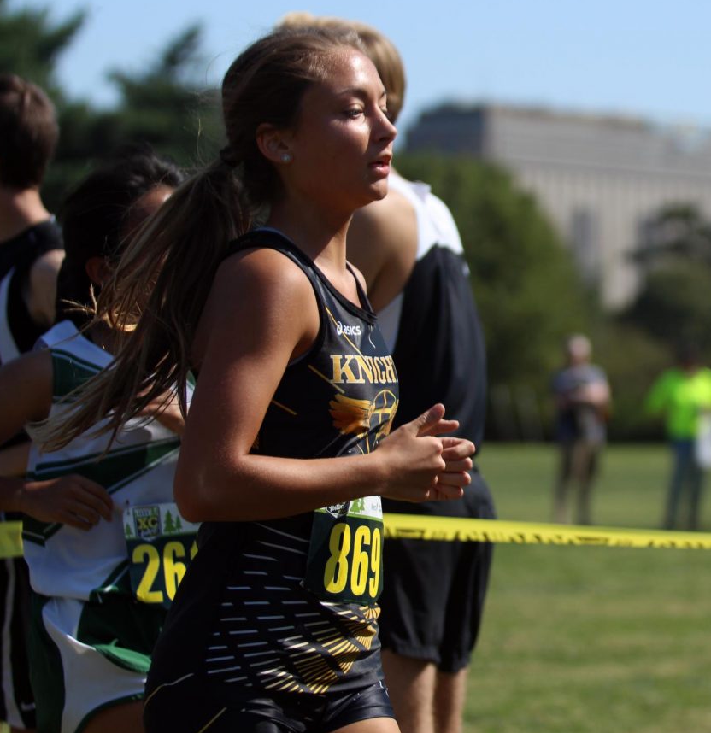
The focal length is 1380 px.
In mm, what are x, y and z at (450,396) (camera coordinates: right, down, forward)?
(252, 80, 3645)

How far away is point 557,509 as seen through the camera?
18215 mm

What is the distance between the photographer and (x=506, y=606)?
31.7 feet

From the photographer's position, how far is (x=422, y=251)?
11.7 feet

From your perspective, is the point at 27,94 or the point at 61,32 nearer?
the point at 27,94

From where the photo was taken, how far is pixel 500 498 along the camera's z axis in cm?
2162

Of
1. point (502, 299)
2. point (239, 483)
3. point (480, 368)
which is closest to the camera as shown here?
point (239, 483)

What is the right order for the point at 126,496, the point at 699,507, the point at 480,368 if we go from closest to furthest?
1. the point at 126,496
2. the point at 480,368
3. the point at 699,507

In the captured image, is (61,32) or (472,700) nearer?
(472,700)

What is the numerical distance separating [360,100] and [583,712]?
14.6 feet

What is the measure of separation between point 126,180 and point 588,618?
6.54m

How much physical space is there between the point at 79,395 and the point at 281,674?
3.05 ft

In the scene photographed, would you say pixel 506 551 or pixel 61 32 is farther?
pixel 61 32

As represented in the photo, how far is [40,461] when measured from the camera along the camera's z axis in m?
3.27

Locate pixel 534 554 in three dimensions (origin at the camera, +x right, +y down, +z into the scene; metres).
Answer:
(1.69, 1.78, 13.06)

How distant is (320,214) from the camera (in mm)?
2617

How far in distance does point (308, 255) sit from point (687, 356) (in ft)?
54.6

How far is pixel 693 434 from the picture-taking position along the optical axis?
1716cm

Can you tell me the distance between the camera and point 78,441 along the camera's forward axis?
10.5ft

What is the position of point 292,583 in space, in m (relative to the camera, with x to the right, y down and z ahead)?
(-0.11, 0.39, 2.45)

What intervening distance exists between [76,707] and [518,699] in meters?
3.97

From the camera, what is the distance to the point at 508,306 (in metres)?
73.2

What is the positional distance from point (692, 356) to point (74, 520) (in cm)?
1643
